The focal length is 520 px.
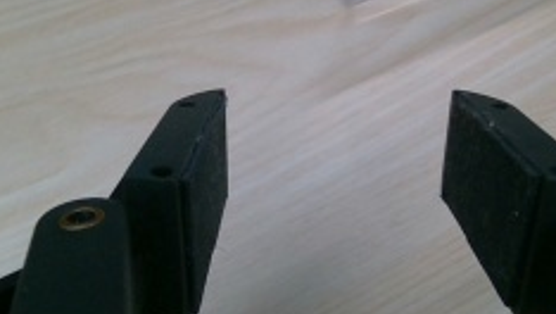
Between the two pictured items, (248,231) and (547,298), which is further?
(248,231)

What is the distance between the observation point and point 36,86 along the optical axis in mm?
169

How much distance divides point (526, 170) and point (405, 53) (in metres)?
0.11

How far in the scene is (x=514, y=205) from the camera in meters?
0.08

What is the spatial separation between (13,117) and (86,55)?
0.03 m

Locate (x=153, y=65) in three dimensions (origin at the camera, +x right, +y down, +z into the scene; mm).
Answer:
(-41, -31, 173)

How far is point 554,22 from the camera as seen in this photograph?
18.3 cm

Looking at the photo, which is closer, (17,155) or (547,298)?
(547,298)

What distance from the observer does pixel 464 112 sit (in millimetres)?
96

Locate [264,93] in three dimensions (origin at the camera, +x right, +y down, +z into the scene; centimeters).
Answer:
(-0.4, -2.1, 16.7)

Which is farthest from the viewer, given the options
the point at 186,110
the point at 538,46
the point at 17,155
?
the point at 538,46

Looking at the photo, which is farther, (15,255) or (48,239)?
(15,255)

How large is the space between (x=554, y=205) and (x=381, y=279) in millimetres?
71

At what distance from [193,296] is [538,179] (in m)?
0.06

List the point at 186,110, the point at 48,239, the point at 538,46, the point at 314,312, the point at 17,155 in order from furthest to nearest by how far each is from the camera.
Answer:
1. the point at 538,46
2. the point at 17,155
3. the point at 314,312
4. the point at 186,110
5. the point at 48,239

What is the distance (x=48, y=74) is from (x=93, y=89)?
17 millimetres

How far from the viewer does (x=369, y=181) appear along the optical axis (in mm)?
152

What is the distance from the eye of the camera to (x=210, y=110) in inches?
3.83

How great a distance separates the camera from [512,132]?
85 mm

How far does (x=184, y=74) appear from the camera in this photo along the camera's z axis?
0.17 m

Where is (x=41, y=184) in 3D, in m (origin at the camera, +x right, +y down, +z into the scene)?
(-0.068, 0.008, 0.152)

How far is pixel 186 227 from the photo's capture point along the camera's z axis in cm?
7.8
